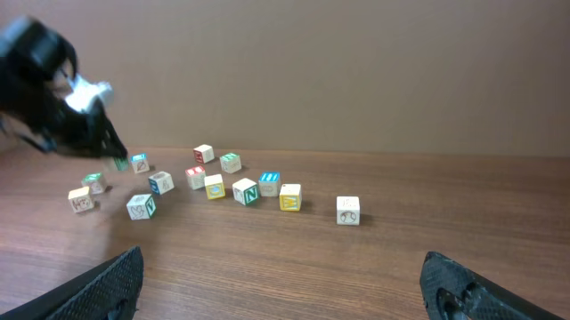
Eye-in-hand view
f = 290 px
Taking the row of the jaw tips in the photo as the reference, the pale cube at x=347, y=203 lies above it.
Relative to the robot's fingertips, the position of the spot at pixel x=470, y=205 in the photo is higher.
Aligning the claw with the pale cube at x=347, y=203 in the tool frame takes 0.09 m to the right and 0.15 m down.
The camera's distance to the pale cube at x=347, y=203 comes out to 0.40 m.
